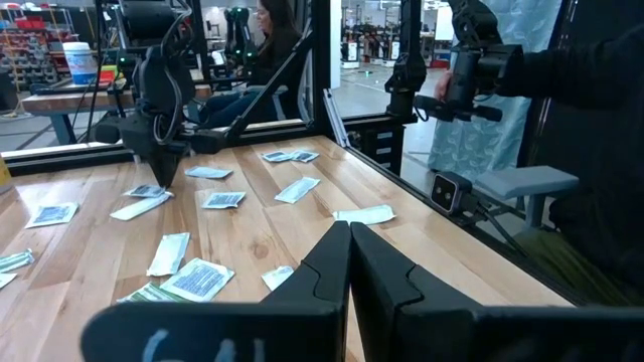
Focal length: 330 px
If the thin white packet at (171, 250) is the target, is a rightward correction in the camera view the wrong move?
Yes.

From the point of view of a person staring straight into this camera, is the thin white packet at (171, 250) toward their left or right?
Right.

